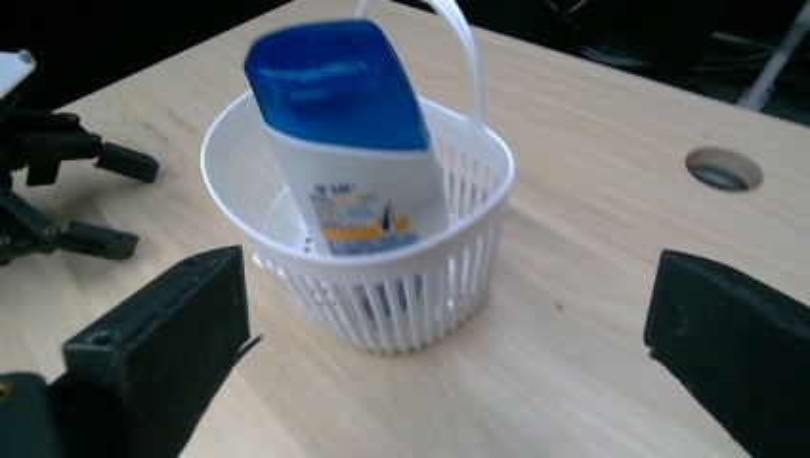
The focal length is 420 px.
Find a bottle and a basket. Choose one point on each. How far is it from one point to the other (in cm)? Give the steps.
Bottle: pixel (352, 155), depth: about 13.3 cm
Basket: pixel (383, 287), depth: about 17.7 cm
Offset in the image plane: about 4.9 cm
Depth offset = 17.7 - 13.3 = 4.4 cm
Distance = sqrt(offset in the image plane^2 + depth offset^2) = sqrt(4.9^2 + 4.4^2) = 6.6 cm
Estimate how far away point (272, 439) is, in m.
0.214
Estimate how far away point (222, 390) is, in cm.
23.3
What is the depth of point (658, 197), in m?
0.290
